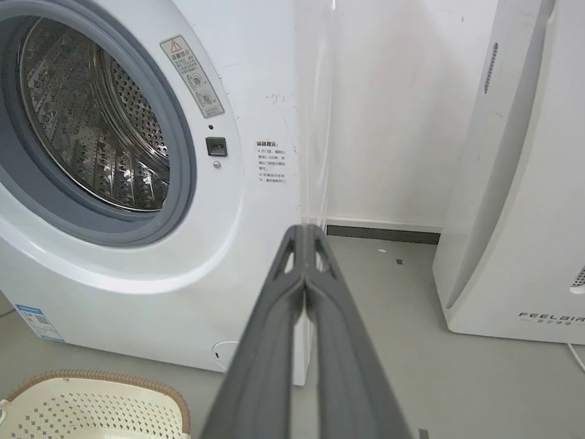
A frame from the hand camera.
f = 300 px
If you measured straight from pixel x=471, y=163 to pixel x=183, y=391 with a ruler, what would you get? Use millimeters. Tell me briefly.

Around 711 millimeters.

If you measured straight from pixel x=459, y=121 to pixel x=406, y=268 with a ruler, what would you get? Use millimeters. Tell me briefly.

Around 416 millimeters.

If you measured straight from pixel x=165, y=316 to pixel x=464, y=238 with a ruler, what would you get? Use millimeters. Tell me briefly.

Around 577 millimeters.

How far does pixel x=462, y=263 lie from the point of view of this shot? Use millimeters. Tell me briefly.

594 millimeters.

